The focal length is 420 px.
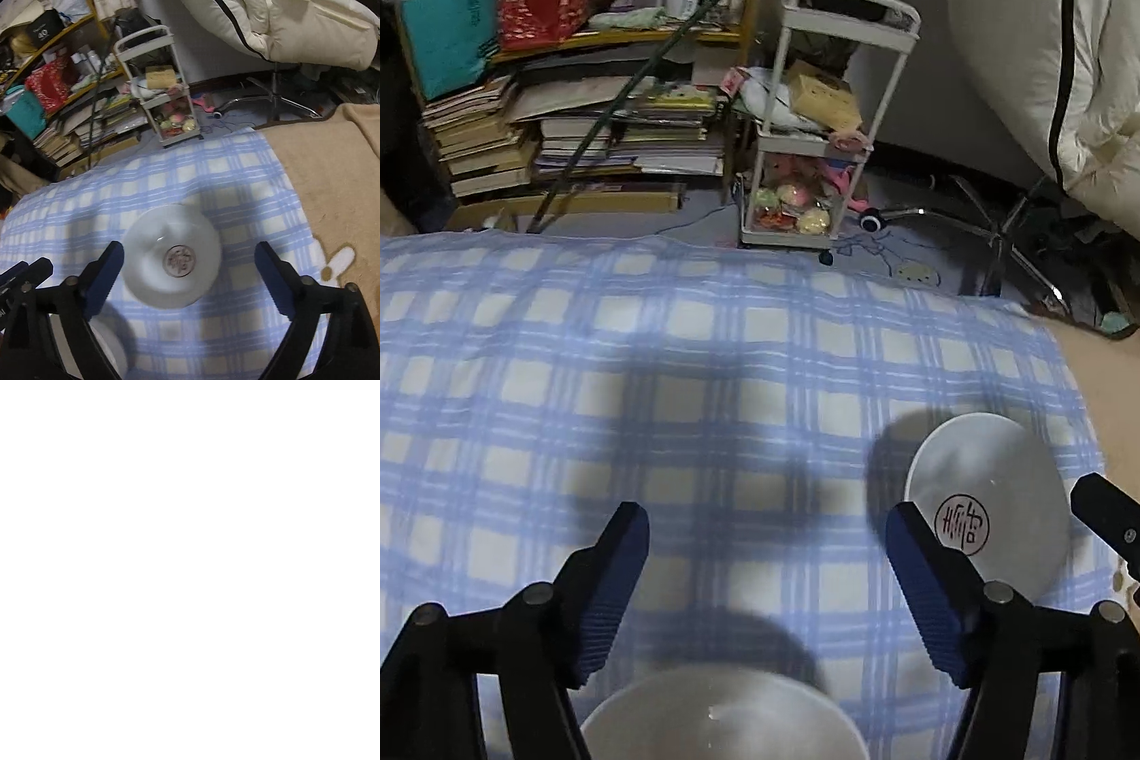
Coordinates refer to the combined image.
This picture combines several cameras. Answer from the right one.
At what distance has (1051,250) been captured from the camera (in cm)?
104.4

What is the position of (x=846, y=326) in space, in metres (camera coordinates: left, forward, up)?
(-0.062, 0.293, 0.039)

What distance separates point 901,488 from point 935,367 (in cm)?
9.8

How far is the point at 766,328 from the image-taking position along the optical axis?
10.90 inches

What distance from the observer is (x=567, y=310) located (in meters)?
0.259

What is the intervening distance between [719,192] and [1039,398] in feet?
2.818

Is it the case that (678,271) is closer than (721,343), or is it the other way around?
(721,343)

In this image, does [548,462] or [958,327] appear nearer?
[548,462]

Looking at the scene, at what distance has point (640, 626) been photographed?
184 millimetres

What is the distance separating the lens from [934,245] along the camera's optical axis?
968 millimetres

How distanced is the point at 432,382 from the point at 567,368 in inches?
4.17

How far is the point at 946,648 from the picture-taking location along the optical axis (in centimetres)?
6.5

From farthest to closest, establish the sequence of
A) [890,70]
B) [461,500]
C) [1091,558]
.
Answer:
1. [890,70]
2. [1091,558]
3. [461,500]

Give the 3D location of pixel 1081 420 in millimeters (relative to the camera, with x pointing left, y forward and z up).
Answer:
(-279, 284, -32)

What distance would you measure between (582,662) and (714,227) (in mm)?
909

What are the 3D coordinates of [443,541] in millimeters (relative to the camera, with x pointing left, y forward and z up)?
(185, 178, -91)

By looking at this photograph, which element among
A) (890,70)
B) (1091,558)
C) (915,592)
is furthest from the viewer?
(890,70)

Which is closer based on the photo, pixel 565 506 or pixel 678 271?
pixel 565 506

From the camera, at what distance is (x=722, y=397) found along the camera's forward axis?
25.0 centimetres

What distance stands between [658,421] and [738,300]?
10.3 centimetres

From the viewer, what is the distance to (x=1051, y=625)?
0.059 meters

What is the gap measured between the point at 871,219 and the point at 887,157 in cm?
31.0

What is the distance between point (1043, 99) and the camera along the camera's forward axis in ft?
1.163
